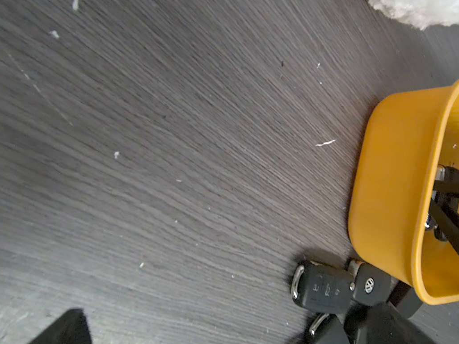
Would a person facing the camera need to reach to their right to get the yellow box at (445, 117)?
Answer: No
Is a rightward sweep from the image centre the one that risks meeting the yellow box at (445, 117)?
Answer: Yes
